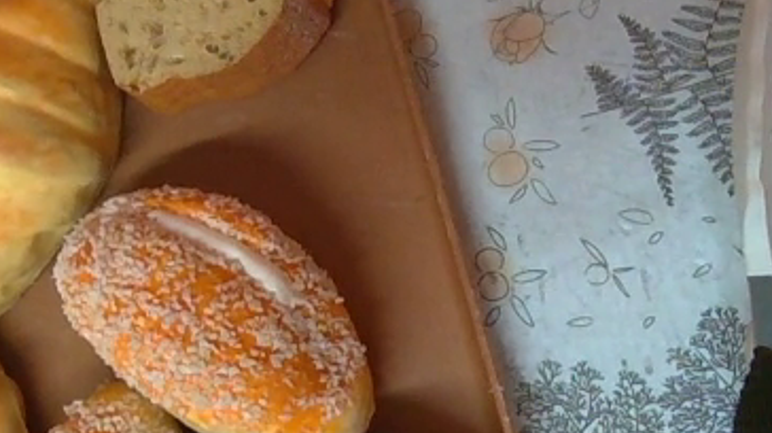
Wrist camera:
1. To move the croissant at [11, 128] farther from the frame's centre, would a left or right pan of the camera help?
Right.
2. If the gripper's lateral error is its position minus the croissant's, with leftward positive in the camera view, is that error positive or negative?
Negative.
